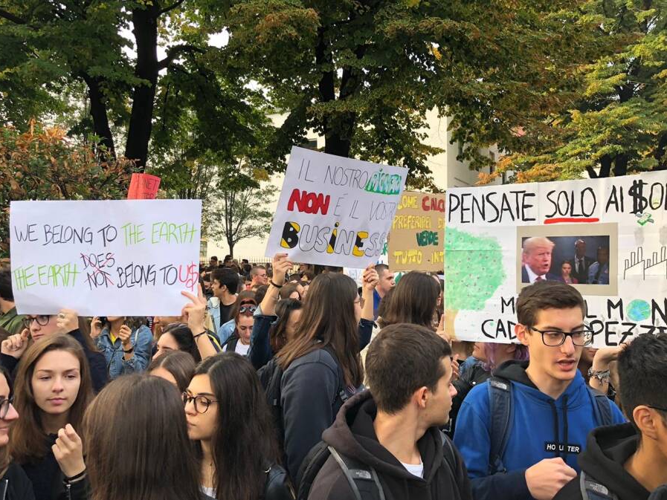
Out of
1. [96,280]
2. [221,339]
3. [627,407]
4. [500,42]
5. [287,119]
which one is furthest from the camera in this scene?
[287,119]

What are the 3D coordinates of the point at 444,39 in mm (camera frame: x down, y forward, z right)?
(-4060, 13530, 2137)

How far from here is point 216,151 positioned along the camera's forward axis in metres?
17.6

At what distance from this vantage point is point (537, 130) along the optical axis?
15.1 meters

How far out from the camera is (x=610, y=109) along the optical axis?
70.6 ft

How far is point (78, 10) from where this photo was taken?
14089mm

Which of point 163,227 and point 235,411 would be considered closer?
point 235,411

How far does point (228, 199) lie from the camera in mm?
38863

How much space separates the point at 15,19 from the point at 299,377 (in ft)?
46.1

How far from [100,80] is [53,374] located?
1327cm

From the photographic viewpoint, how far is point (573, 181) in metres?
4.17

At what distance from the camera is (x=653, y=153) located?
75.9 feet

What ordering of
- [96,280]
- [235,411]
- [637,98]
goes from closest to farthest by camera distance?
1. [235,411]
2. [96,280]
3. [637,98]

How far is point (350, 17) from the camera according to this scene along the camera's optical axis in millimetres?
14725

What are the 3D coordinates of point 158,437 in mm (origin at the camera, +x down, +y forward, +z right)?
(608, 2254, -565)

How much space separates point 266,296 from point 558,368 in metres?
2.25

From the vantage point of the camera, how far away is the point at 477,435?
9.33ft

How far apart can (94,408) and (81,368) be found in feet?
3.72

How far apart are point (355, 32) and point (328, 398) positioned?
1174 centimetres

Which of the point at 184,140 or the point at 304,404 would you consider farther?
the point at 184,140

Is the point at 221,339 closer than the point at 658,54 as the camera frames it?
Yes

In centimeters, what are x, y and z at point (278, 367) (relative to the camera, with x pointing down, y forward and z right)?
(64, 383, -30)

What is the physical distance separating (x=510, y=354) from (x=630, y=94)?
69.4 feet
